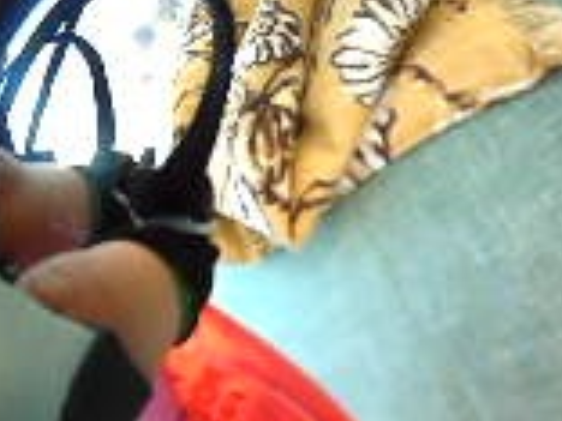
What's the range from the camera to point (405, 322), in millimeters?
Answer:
Approximately 93 millimeters.
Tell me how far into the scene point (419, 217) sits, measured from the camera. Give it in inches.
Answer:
3.6 inches, roughly.
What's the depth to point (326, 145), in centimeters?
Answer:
Around 10.5 centimeters.
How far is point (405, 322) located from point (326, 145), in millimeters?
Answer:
Just about 70 millimeters.
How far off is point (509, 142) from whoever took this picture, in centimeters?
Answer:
That's 6.8 centimeters.
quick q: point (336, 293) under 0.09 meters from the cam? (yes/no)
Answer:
no
